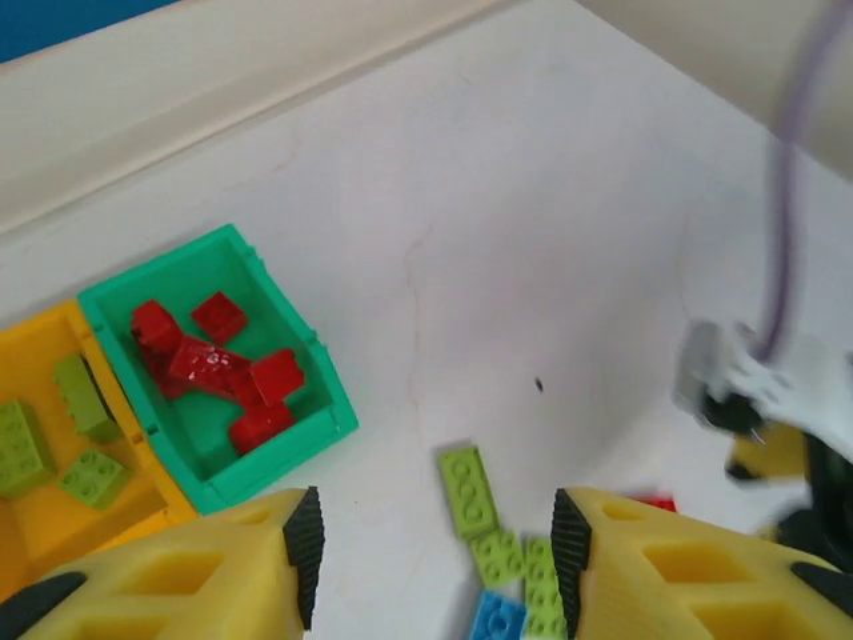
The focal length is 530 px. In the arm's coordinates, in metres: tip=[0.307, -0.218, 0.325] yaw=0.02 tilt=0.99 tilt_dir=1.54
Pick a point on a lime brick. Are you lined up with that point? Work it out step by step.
Lime brick: pixel (24, 454)
Where the gripper would land if lowered straight down: (401, 601)
Error right in the image ≈ -0.266 m
Error up in the image ≈ 0.089 m
Image right, in the arm's axes = (cos(yaw), sin(yaw)) = (cos(0.02), sin(0.02)) = (1.000, 0.020)
Image up, in the arm's axes = (-sin(yaw), cos(yaw)) = (-0.020, 1.000)
Move = error right × image right + error up × image up = -0.266 × (1.000, 0.020) + 0.089 × (-0.020, 1.000) = (-0.268, 0.084) m
Goal = tip + move = (0.307, -0.218) + (-0.268, 0.084) = (0.039, -0.134) m
Length of the move = √((-0.268)² + 0.084²) = 0.281 m
Lined up (within 0.02 m)? 0.281 ≥ 0.02, so no
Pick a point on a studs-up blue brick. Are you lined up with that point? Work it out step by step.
Studs-up blue brick: pixel (501, 616)
Where the gripper would land if lowered straight down: (401, 601)
Error right in the image ≈ 0.066 m
Error up in the image ≈ -0.009 m
Image right, in the arm's axes = (cos(yaw), sin(yaw)) = (cos(0.02), sin(0.02)) = (1.000, 0.020)
Image up, in the arm's axes = (-sin(yaw), cos(yaw)) = (-0.020, 1.000)
Move = error right × image right + error up × image up = 0.066 × (1.000, 0.020) + (-0.009) × (-0.020, 1.000) = (0.066, -0.008) m
Goal = tip + move = (0.307, -0.218) + (0.066, -0.008) = (0.373, -0.226) m
Length of the move = √(0.066² + (-0.008)²) = 0.066 m
Lined up (within 0.02 m)? 0.066 ≥ 0.02, so no
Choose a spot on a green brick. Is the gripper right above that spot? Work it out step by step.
Green brick: pixel (96, 479)
Where the gripper would land if lowered straight down: (401, 601)
Error right in the image ≈ -0.213 m
Error up in the image ≈ 0.073 m
Image right, in the arm's axes = (cos(yaw), sin(yaw)) = (cos(0.02), sin(0.02)) = (1.000, 0.020)
Image up, in the arm's axes = (-sin(yaw), cos(yaw)) = (-0.020, 1.000)
Move = error right × image right + error up × image up = -0.213 × (1.000, 0.020) + 0.073 × (-0.020, 1.000) = (-0.214, 0.069) m
Goal = tip + move = (0.307, -0.218) + (-0.214, 0.069) = (0.093, -0.149) m
Length of the move = √((-0.214)² + 0.069²) = 0.225 m
Lined up (within 0.02 m)? 0.225 ≥ 0.02, so no
